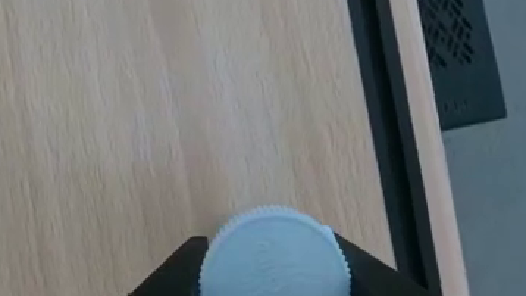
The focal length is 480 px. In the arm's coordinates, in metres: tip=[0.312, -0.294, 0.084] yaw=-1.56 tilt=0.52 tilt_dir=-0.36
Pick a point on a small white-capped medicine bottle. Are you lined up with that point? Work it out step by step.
Small white-capped medicine bottle: pixel (276, 284)
Going straight down, the gripper lands at: (255, 255)
Offset right in the image ≈ -0.005 m, after correcting for the viewing angle (in raw pixels, the point is right of the landing spot)
Offset up in the image ≈ -0.004 m
Image right, in the arm's axes = (cos(yaw), sin(yaw)) = (cos(-1.56), sin(-1.56)) = (0.011, -1.000)
Image up, in the arm's axes = (-sin(yaw), cos(yaw)) = (1.000, 0.011)
Move = offset right × image right + offset up × image up = -0.005 × (0.011, -1.000) + (-0.004) × (1.000, 0.011) = (-0.004, 0.005) m
Goal = tip + move = (0.312, -0.294) + (-0.004, 0.005) = (0.308, -0.289) m
Length of the move = √((-0.004)² + 0.005²) = 0.006 m
Lined up (within 0.02 m)? 0.006 < 0.02, so yes
